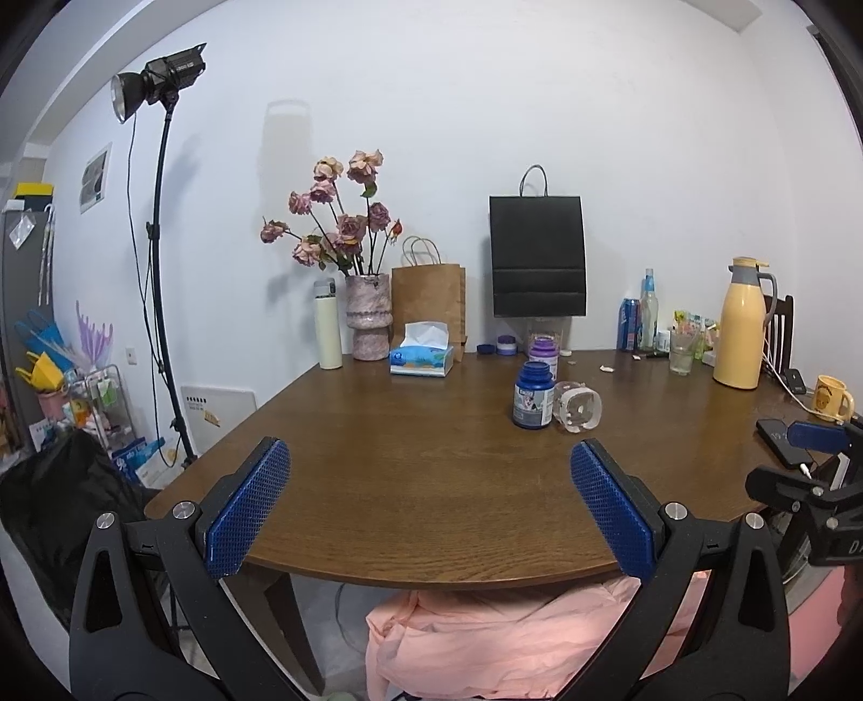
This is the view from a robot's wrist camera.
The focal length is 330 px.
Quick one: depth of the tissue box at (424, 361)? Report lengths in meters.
0.754 meters, roughly.
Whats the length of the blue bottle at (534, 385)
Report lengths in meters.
It comes to about 0.105 meters.
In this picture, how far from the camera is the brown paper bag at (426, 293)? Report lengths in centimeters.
The brown paper bag at (426, 293) sits about 89.9 centimeters away.
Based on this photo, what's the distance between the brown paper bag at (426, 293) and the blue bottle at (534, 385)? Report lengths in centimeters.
Roughly 49.4 centimeters.
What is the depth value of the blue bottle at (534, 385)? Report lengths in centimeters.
I'd estimate 47.9 centimeters.
